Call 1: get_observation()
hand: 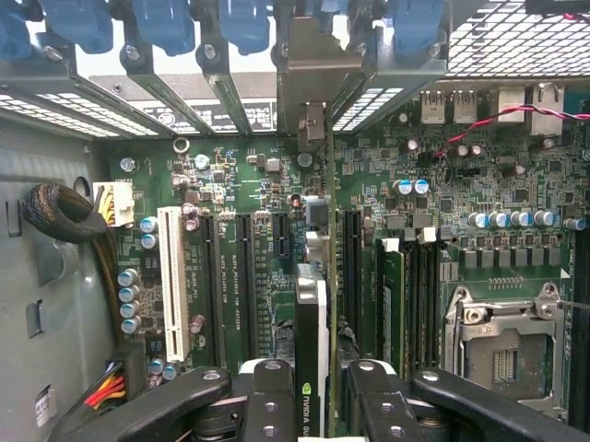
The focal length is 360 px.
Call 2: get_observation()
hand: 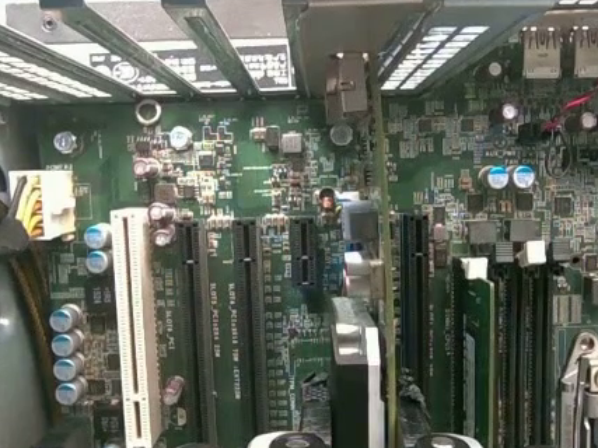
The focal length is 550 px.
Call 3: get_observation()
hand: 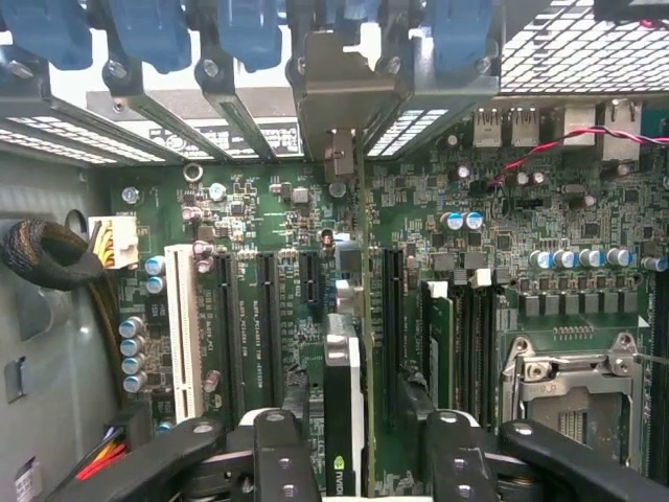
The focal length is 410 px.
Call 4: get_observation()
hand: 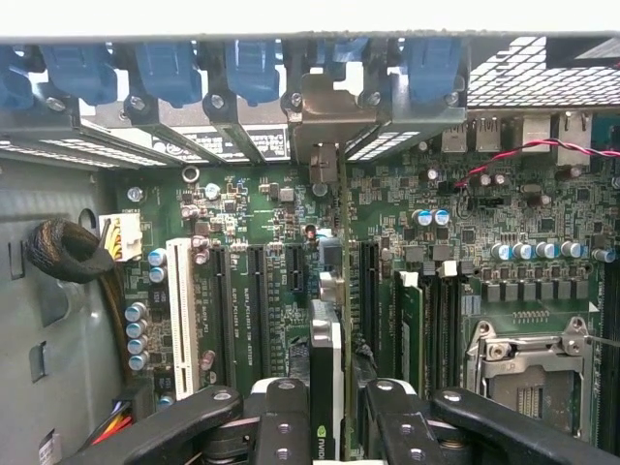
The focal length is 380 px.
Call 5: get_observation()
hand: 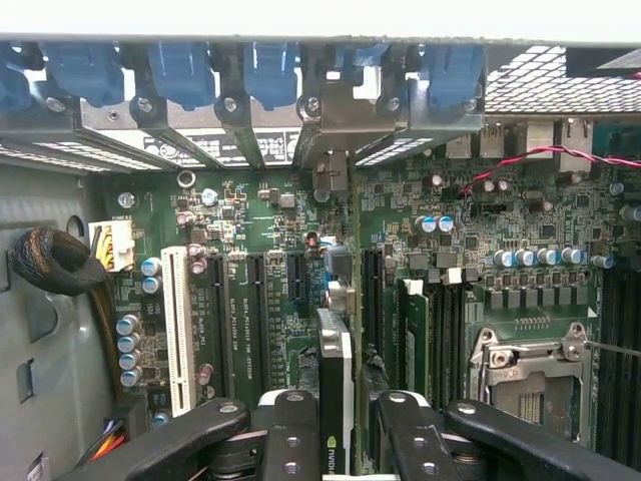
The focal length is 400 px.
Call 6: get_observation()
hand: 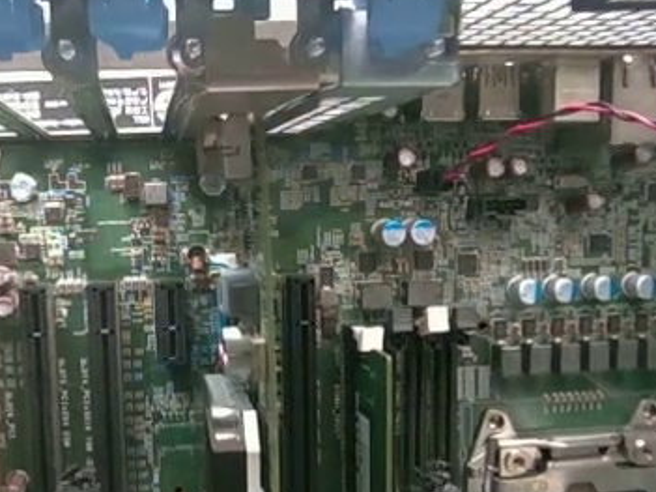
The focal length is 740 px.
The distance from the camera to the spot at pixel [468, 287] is 25.2 cm.
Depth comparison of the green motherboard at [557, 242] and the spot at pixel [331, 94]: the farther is the green motherboard at [557, 242].
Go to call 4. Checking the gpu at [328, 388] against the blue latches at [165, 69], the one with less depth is the blue latches.
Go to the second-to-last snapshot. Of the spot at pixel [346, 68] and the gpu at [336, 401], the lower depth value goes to the spot at pixel [346, 68].
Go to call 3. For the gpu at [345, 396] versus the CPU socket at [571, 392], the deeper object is the CPU socket.
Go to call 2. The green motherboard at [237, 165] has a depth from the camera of 20.5 cm.
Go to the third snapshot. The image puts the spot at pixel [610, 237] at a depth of 21.0 cm.
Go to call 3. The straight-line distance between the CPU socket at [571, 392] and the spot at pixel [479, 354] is 5.5 cm.
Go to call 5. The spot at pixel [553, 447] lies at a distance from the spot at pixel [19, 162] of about 18.1 cm.
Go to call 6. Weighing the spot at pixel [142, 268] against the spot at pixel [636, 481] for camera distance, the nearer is the spot at pixel [142, 268].
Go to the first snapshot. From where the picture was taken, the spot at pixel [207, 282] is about 21.1 cm away.
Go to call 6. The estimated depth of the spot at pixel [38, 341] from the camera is 21.2 cm.
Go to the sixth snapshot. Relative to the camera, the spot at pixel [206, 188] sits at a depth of 22.7 cm.
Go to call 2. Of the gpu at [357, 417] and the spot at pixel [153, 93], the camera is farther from the spot at pixel [153, 93].
